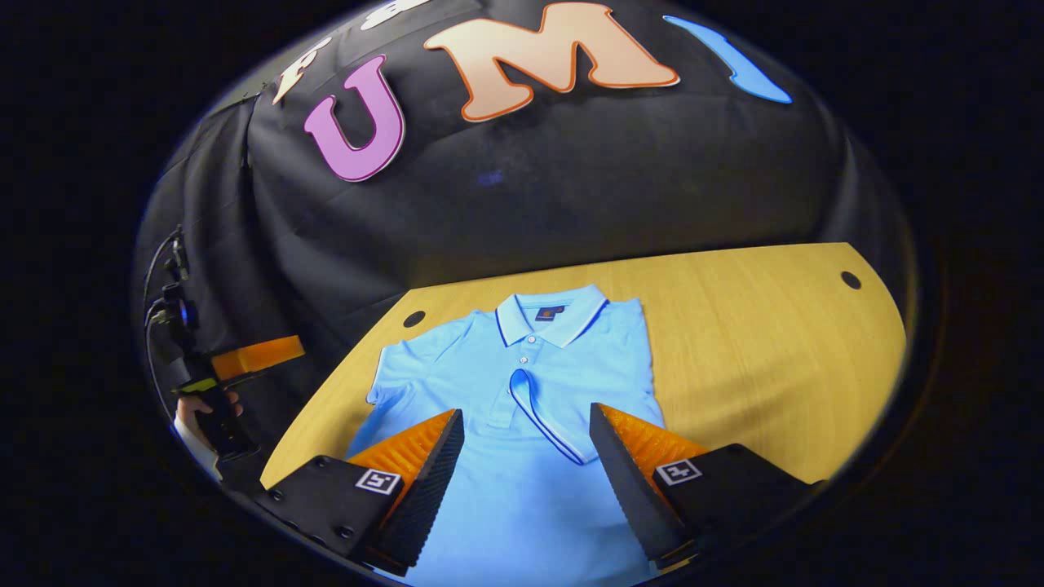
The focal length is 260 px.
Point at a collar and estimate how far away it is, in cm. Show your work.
Position in the image: (585, 300)
Endpoints: (498, 326), (598, 313)
Size in pixels = √((598 - 498)² + (326 - 313)²) = 101 px
Actual size ≈ 14.7 cm
Depth = focal length · actual size / size in pixels = 260 · 14.7 / 101 = 37.8 cm
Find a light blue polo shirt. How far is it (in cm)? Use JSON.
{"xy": [531, 359], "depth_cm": 30.5}
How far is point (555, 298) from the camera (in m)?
0.41
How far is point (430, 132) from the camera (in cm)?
33.7
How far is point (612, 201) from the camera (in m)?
0.37
